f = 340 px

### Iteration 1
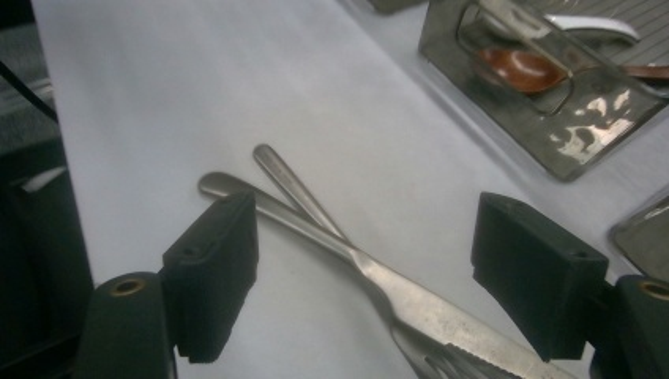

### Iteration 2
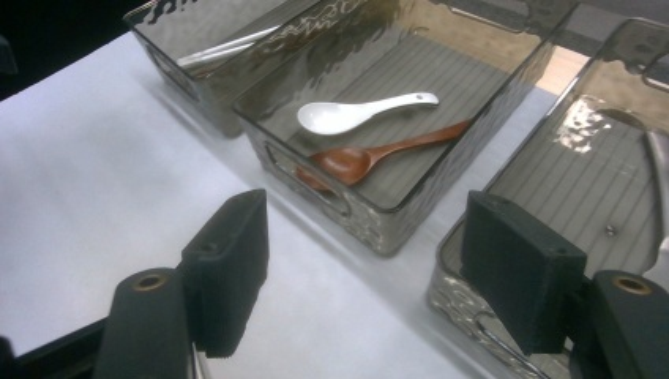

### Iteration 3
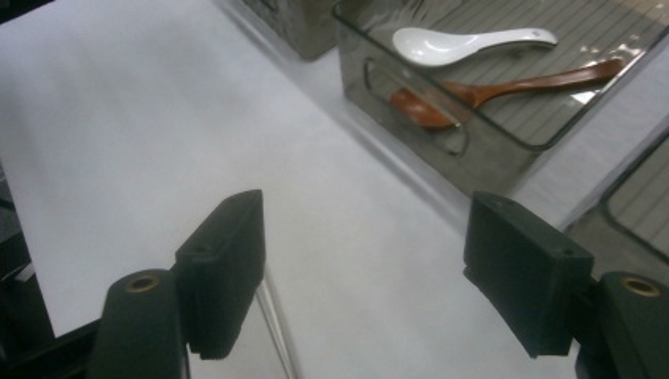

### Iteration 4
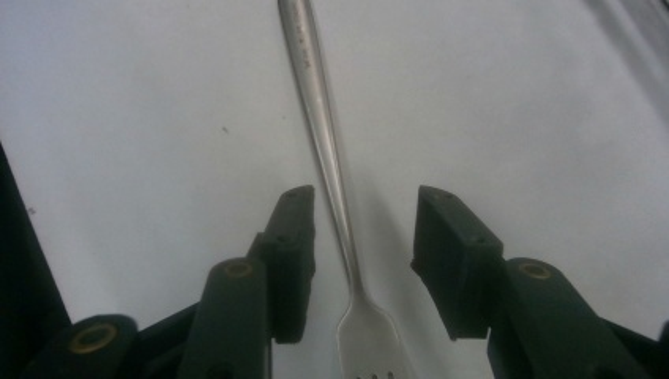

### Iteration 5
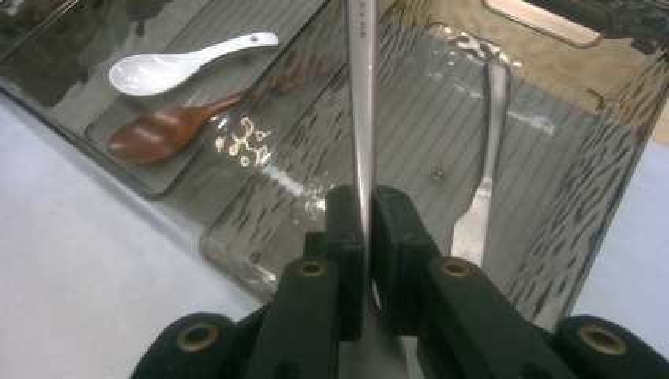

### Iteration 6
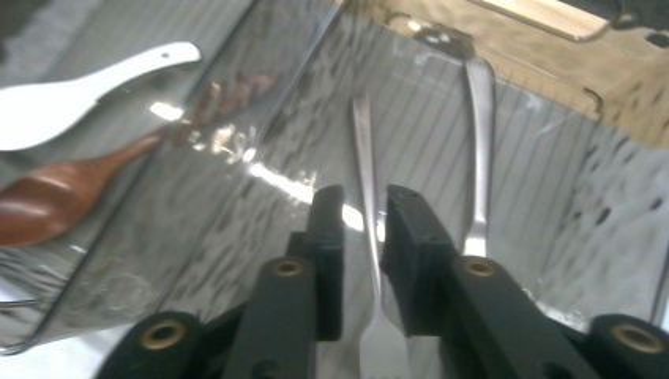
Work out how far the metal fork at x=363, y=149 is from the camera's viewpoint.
20.4 cm

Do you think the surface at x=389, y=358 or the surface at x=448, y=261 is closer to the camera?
the surface at x=448, y=261

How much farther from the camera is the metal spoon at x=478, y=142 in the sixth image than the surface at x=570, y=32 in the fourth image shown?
6.6 cm

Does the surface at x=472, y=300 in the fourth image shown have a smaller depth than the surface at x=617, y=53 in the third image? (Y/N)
Y

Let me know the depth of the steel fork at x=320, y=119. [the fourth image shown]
13.7 cm

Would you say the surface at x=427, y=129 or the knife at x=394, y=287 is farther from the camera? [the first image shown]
the surface at x=427, y=129

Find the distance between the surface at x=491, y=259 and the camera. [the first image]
9.3 cm

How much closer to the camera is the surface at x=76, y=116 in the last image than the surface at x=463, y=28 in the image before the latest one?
7.6 cm

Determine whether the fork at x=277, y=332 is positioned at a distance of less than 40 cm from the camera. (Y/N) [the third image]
Y

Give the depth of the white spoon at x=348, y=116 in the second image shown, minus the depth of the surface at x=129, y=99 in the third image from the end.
17.4 cm

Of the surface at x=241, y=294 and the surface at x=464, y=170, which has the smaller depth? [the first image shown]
the surface at x=241, y=294

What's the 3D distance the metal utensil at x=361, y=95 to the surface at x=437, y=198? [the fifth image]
14.5 cm

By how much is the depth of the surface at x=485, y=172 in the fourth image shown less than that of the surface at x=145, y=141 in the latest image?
6.8 cm

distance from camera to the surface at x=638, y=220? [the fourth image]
12.9 cm

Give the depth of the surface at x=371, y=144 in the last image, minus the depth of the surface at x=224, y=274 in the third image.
13.6 cm

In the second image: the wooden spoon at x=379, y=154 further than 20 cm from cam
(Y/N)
Y

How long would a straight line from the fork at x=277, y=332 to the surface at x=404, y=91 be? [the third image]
18.0 cm

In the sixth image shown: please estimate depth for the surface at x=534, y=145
20.7 cm

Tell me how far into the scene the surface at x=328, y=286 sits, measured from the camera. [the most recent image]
7.8 cm

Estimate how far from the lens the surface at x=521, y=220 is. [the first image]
8.2 cm

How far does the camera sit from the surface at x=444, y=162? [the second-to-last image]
24.7 cm

